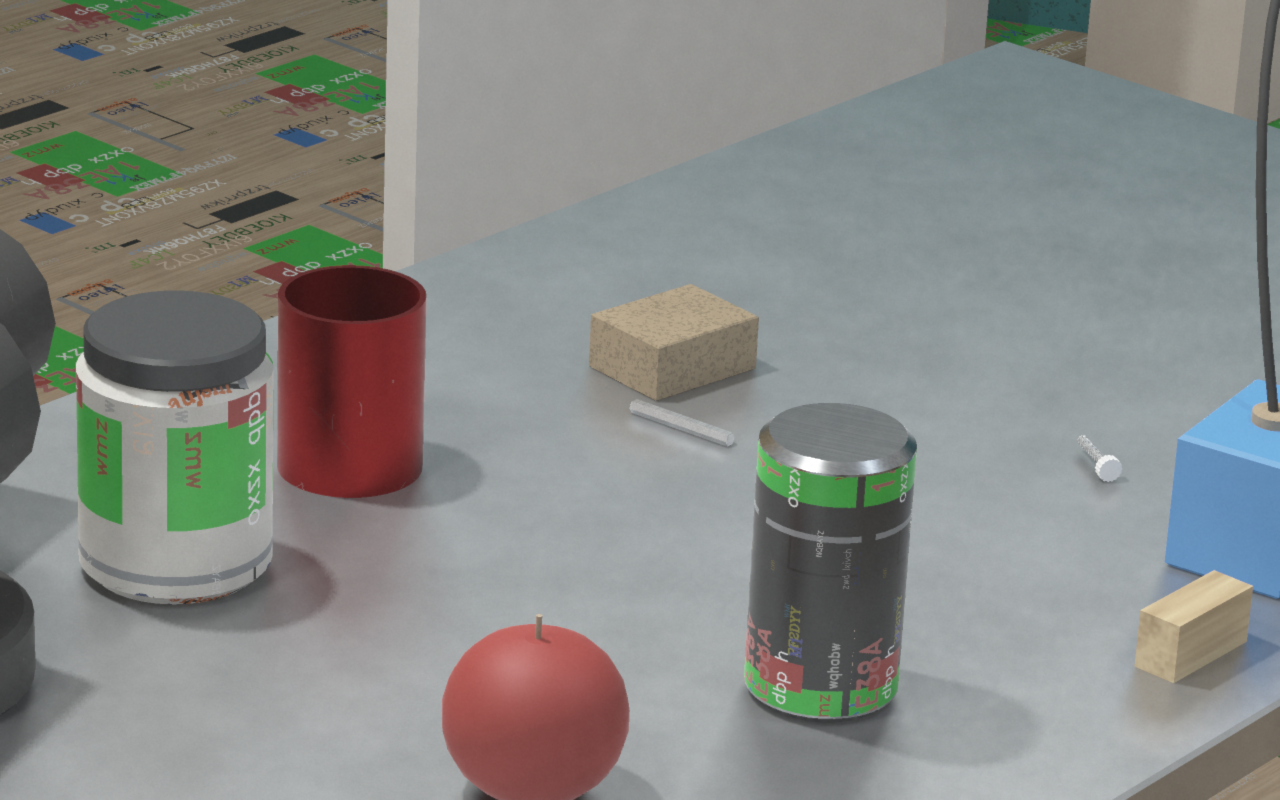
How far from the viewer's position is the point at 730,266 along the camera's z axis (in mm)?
2210

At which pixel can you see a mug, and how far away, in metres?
[351,380], 1.913 metres

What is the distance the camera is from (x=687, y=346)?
2.051m

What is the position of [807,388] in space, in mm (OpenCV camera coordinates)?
(83, -6, 2072)

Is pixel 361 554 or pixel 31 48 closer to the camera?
pixel 361 554

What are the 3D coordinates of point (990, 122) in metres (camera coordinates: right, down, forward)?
(0.203, -0.161, 2.422)

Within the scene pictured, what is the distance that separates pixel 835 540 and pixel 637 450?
0.950 ft

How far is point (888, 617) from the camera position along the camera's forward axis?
5.743 ft

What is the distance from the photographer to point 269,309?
4.448 meters

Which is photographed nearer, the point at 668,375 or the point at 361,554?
the point at 361,554

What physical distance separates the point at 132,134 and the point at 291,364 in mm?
3017

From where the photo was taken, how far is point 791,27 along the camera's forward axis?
3.900m

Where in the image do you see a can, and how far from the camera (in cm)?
(829, 561), 172.7 cm

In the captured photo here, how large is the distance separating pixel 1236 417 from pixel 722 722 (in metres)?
0.305

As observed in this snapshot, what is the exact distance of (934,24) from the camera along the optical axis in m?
4.075

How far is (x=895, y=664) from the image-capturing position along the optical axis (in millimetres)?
1769

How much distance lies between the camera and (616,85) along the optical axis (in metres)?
3.729

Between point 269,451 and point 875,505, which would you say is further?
point 269,451

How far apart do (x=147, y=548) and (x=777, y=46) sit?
7.020 ft
